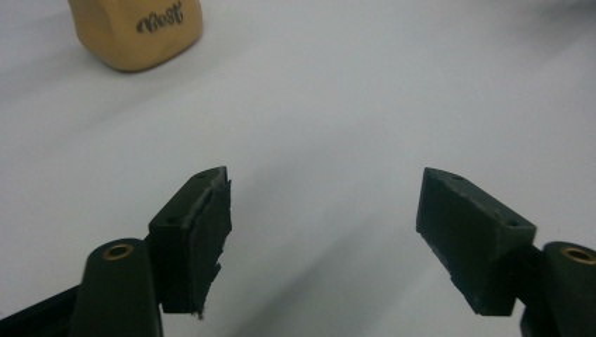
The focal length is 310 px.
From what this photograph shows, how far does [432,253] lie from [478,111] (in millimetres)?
118

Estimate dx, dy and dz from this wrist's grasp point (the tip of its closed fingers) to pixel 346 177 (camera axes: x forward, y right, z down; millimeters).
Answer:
(70, 19, -2)

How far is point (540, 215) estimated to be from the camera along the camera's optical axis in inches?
6.94

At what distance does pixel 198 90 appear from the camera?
0.214 m

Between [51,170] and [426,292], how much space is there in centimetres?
21.6

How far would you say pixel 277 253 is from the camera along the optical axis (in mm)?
157

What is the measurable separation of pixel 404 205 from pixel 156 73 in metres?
0.192

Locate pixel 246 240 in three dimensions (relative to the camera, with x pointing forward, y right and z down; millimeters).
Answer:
(160, -27, 38)

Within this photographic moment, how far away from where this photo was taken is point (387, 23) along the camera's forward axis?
0.268 metres

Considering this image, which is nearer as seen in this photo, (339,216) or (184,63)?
(339,216)

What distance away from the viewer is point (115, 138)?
0.619 feet

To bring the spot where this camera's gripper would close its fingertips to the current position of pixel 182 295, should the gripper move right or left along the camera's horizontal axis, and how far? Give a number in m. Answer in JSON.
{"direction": "left", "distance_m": 0.036}

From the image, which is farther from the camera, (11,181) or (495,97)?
(495,97)

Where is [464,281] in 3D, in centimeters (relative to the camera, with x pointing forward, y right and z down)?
(7.7, 4.2, 2.9)

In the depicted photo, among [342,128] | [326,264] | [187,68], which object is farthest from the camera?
[187,68]

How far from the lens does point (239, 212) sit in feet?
0.550

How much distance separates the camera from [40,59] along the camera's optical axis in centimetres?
22.1

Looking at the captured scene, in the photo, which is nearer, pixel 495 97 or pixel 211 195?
pixel 211 195

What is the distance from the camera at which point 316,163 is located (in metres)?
0.187

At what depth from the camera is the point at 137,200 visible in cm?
16.8

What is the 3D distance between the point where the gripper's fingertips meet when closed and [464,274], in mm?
53

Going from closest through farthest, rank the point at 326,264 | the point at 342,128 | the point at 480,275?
the point at 480,275 < the point at 326,264 < the point at 342,128

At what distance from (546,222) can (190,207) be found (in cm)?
19.7

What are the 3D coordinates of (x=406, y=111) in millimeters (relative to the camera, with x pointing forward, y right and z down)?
(214, 76, -40)

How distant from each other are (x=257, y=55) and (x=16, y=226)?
0.183 metres

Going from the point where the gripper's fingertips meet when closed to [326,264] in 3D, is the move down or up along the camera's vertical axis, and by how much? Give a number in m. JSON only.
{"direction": "down", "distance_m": 0.042}

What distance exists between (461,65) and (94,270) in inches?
10.68
